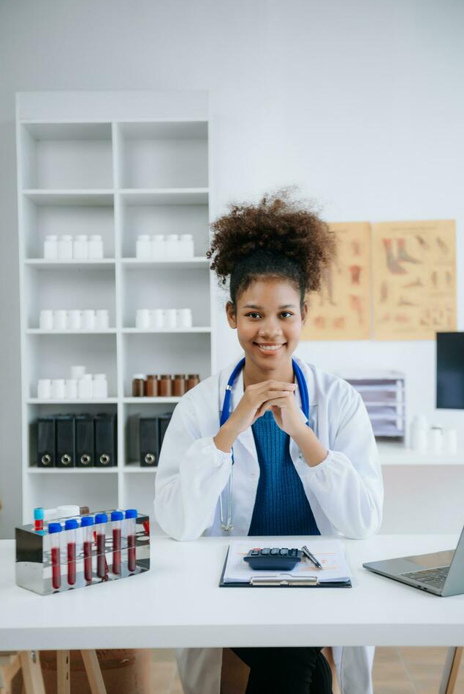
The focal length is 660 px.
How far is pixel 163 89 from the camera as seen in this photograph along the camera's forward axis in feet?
11.1

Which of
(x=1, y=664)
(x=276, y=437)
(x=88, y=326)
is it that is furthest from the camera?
(x=88, y=326)

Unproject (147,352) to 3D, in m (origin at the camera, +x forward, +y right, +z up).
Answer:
(3.45, -0.45, -0.03)

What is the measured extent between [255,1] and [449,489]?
108 inches

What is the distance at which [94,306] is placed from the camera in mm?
3454

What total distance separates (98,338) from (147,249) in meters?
0.58

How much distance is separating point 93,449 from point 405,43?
259 centimetres

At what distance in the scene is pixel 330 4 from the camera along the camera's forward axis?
3.40 m

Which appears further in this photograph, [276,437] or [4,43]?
[4,43]

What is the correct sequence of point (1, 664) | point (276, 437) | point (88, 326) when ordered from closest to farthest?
1. point (1, 664)
2. point (276, 437)
3. point (88, 326)

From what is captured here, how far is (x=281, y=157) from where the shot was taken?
11.2 ft

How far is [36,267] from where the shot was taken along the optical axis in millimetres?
3346

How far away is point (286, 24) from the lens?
3406 millimetres

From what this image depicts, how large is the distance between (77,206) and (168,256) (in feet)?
2.08

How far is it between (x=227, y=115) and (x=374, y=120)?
0.76m

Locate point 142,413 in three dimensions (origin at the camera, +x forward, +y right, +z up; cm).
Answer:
(342, -47, -35)

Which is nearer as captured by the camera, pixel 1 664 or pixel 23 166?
pixel 1 664

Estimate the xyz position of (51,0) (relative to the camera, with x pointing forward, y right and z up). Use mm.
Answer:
(3422, -939, 1805)

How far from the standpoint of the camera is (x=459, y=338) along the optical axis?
3.03m

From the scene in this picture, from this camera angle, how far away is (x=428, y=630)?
953 millimetres

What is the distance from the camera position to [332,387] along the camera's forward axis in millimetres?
1712

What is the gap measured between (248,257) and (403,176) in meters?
1.97
